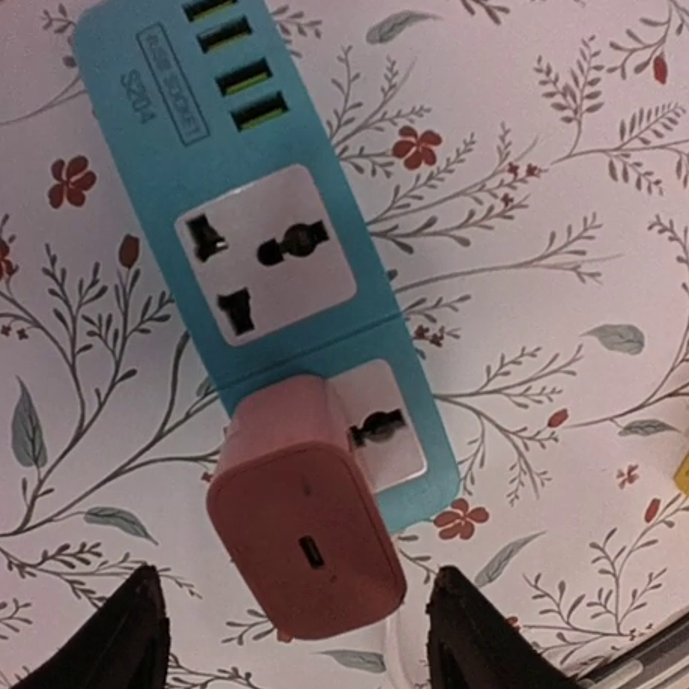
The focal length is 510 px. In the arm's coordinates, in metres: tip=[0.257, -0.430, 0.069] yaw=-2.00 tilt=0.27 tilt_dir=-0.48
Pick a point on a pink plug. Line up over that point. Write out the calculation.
Pink plug: at (292, 510)
Spot straight below the gripper: (298, 595)
Gap right in the picture ≈ -0.001 m
Gap up in the picture ≈ 0.025 m
Picture right, in the arm's axes = (cos(yaw), sin(yaw)) = (cos(-2.00), sin(-2.00)) = (-0.416, -0.909)
Picture up, in the arm's axes = (-sin(yaw), cos(yaw)) = (0.909, -0.416)
Move = gap right × picture right + gap up × picture up = -0.001 × (-0.416, -0.909) + 0.025 × (0.909, -0.416) = (0.023, -0.009) m
Target = tip + move = (0.257, -0.430) + (0.023, -0.009) = (0.280, -0.439) m
Length of the move = √(0.023² + (-0.009)²) = 0.025 m
Already lined up (within 0.02 m)? 0.025 ≥ 0.02, so no
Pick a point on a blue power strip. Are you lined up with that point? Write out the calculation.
Blue power strip: at (205, 112)
Spot straight below the gripper: (298, 595)
Gap right in the picture ≈ -0.022 m
Gap up in the picture ≈ 0.099 m
Picture right, in the arm's axes = (cos(yaw), sin(yaw)) = (cos(-2.00), sin(-2.00)) = (-0.416, -0.909)
Picture up, in the arm's axes = (-sin(yaw), cos(yaw)) = (0.909, -0.416)
Move = gap right × picture right + gap up × picture up = -0.022 × (-0.416, -0.909) + 0.099 × (0.909, -0.416) = (0.099, -0.021) m
Target = tip + move = (0.257, -0.430) + (0.099, -0.021) = (0.356, -0.451) m
Length of the move = √(0.099² + (-0.021)²) = 0.101 m
Lined up (within 0.02 m)? 0.101 ≥ 0.02, so no
